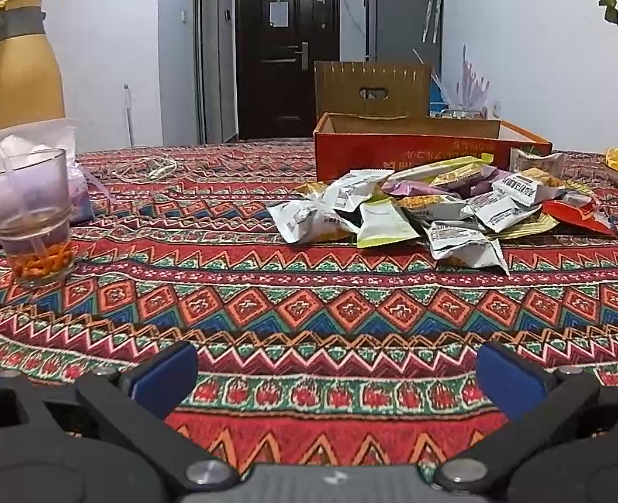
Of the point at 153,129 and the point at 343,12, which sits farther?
the point at 343,12

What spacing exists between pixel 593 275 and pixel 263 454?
30.4 centimetres

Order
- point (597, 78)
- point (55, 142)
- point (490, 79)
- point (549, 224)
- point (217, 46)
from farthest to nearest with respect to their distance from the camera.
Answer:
point (217, 46) > point (490, 79) > point (597, 78) > point (55, 142) > point (549, 224)

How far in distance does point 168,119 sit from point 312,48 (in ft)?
7.580

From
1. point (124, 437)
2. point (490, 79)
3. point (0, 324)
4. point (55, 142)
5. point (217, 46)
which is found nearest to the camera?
point (124, 437)

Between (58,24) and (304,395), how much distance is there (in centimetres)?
334.7

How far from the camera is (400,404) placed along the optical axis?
0.210m

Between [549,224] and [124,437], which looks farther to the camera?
[549,224]

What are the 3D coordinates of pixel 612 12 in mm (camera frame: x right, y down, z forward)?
(589, -469, 607)

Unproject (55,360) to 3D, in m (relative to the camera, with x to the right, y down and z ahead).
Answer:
(-0.162, 0.070, 0.239)

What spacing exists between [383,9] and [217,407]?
3236mm

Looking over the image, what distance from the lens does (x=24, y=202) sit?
305mm

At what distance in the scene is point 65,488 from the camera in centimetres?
5.0

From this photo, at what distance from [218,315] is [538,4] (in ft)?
5.715

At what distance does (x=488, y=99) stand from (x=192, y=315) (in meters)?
2.174

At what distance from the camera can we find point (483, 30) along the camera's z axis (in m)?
2.015

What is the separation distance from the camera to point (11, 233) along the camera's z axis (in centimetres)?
30.5

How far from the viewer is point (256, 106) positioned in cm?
478.5

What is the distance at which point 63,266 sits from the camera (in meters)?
0.342

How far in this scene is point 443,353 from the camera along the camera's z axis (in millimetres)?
245

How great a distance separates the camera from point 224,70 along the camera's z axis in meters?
4.341

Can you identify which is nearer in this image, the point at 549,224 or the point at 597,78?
the point at 549,224

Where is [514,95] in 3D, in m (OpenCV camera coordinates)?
(0.907, -0.692, 1.707)
